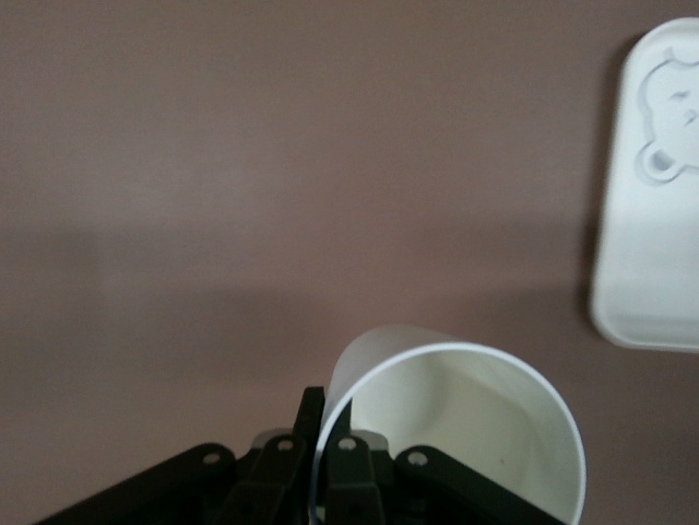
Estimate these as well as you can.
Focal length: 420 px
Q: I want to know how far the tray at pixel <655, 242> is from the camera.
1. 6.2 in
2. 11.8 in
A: 2
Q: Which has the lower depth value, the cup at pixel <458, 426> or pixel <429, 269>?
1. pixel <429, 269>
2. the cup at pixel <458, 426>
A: 2
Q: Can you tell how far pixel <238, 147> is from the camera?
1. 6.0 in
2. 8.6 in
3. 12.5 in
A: 3
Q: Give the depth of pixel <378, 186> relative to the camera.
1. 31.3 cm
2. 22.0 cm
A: 1
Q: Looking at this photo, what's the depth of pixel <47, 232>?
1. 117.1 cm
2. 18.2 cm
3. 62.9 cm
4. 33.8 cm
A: 4
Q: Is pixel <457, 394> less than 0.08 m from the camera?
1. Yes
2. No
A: 2
